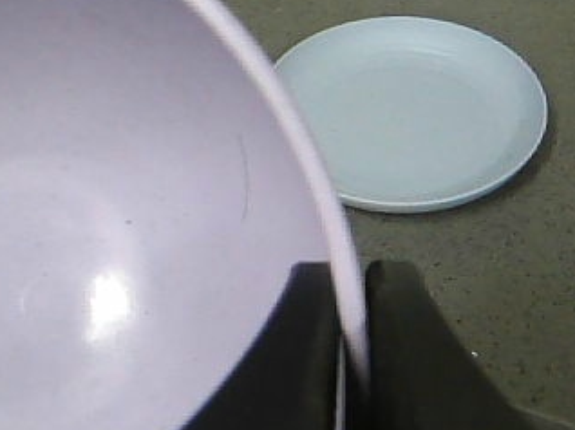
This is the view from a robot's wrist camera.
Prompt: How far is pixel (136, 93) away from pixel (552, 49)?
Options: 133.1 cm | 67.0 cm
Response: 67.0 cm

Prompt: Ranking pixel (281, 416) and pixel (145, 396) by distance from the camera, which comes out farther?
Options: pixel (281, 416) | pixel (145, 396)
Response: pixel (145, 396)

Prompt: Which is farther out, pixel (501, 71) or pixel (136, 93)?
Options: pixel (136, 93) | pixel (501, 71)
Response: pixel (501, 71)

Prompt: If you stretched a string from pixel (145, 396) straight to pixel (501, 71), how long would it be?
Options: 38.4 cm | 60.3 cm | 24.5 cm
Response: 60.3 cm

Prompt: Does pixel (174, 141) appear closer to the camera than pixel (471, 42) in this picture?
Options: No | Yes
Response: Yes

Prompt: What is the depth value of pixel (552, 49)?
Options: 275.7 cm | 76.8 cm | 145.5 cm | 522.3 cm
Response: 76.8 cm

